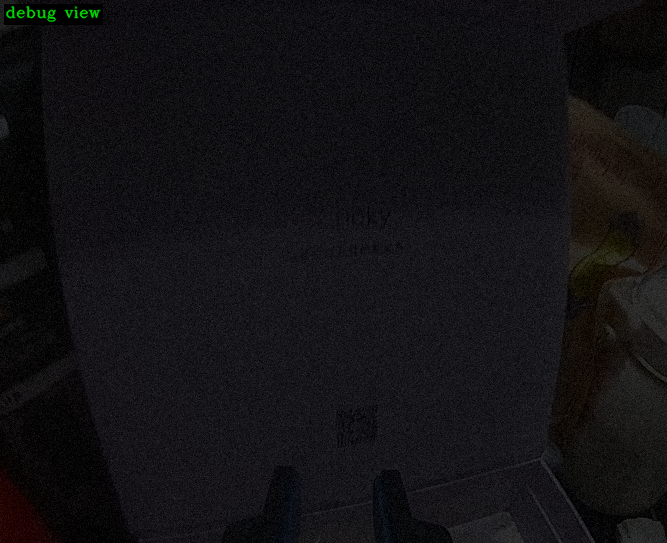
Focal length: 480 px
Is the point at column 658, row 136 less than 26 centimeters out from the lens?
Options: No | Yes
No
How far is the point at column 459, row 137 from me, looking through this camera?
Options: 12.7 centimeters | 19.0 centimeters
19.0 centimeters
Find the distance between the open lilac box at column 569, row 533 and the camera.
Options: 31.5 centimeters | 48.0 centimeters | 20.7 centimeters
20.7 centimeters
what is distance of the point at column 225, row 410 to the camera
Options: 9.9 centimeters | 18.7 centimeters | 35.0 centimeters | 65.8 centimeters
18.7 centimeters
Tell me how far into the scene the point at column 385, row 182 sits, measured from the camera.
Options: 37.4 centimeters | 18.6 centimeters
18.6 centimeters
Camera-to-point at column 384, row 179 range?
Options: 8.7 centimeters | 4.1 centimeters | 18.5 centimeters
18.5 centimeters
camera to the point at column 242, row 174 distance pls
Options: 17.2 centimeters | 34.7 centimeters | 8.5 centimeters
17.2 centimeters
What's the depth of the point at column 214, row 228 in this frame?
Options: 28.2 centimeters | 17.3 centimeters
17.3 centimeters
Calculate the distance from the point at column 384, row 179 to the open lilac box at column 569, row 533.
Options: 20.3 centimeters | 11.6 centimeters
20.3 centimeters
